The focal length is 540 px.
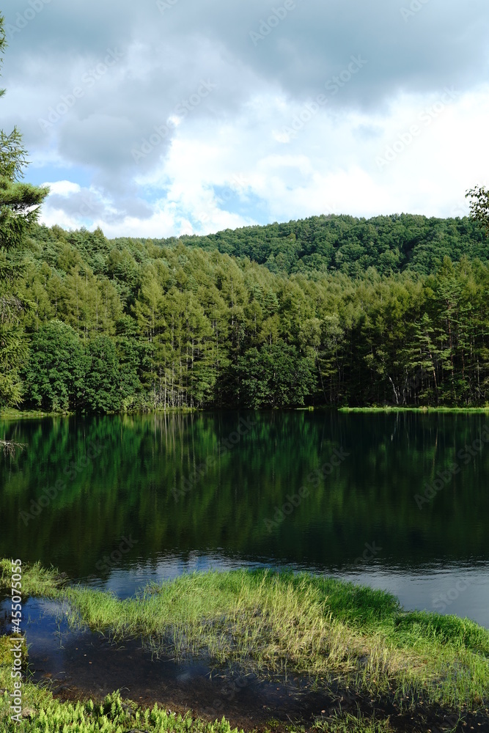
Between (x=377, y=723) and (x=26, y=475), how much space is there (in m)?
28.4

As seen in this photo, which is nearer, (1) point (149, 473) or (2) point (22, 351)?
(2) point (22, 351)

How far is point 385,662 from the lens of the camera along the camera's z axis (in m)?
9.66

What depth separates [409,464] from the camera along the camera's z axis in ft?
112

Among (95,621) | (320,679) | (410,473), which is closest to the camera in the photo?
(320,679)

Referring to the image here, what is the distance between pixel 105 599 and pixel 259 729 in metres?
6.34

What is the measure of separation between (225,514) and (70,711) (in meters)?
15.7

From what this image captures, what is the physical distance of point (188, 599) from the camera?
1275 cm

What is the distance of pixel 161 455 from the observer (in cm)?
3962

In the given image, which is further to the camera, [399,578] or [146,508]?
[146,508]

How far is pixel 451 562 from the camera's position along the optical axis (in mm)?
16734

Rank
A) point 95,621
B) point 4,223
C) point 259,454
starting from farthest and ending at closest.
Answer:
point 259,454
point 4,223
point 95,621

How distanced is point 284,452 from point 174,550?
22558 millimetres

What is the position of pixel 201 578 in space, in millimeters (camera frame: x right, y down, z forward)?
(-1153, 5657, 14320)

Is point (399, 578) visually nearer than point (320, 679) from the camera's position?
No

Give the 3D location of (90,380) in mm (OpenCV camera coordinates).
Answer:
(-21851, 1925, 76250)

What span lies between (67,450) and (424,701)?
37.0 meters

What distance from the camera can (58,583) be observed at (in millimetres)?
14633

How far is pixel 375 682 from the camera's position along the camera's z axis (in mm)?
9203

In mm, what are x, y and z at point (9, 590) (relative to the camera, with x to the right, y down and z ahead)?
(-5992, 5703, 13680)

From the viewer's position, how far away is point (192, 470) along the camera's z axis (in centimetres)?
3375

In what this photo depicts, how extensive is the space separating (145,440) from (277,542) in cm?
3124

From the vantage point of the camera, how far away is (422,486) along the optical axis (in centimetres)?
2775
